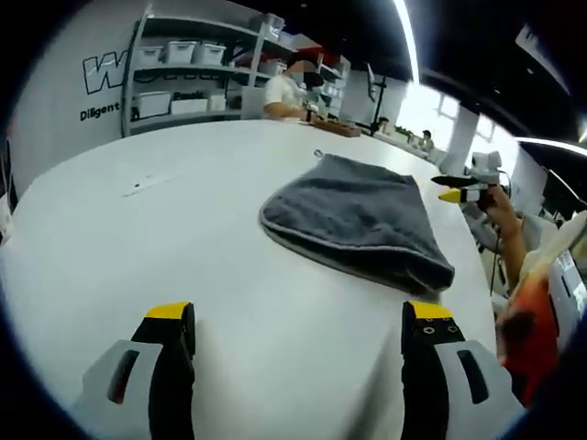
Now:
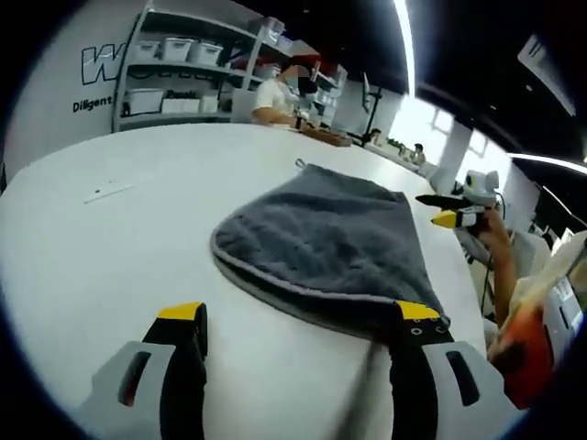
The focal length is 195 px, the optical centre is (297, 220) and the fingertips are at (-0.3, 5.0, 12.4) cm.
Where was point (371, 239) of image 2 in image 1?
[387, 211]
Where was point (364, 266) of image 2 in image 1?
[384, 228]
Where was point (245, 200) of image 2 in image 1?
[278, 186]
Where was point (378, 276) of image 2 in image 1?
[396, 234]
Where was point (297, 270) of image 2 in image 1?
[332, 234]
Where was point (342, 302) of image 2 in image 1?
[371, 253]
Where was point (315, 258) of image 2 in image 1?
[345, 226]
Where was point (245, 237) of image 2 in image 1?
[289, 212]
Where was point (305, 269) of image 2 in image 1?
[339, 233]
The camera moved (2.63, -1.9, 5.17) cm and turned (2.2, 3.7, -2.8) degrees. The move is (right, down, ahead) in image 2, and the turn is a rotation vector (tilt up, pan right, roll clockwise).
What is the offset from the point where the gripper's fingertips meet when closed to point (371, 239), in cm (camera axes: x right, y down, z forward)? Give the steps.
Same point in image 1: (387, 211)
Lens distortion: too large to triangulate
Depth ≈ 22.8 cm
Right of the camera ≈ 9.1 cm
Down from the camera ≈ 2.4 cm
From the fingertips = (right, down, depth) − fingertips = (9.1, 2.4, 22.8) − (-0.3, 5.0, 12.4) = (9.4, -2.6, 10.4) cm
Between the fingers? no
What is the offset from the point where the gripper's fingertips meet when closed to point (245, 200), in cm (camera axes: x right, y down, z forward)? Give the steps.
Same point in image 1: (278, 186)
Lens distortion: too large to triangulate
Depth ≈ 28.0 cm
Right of the camera ≈ -7.7 cm
Down from the camera ≈ -3.0 cm
From the fingertips = (right, down, depth) − fingertips = (-7.7, -3.0, 28.0) − (-0.3, 5.0, 12.4) = (-7.4, -8.0, 15.6) cm
Between the fingers? no
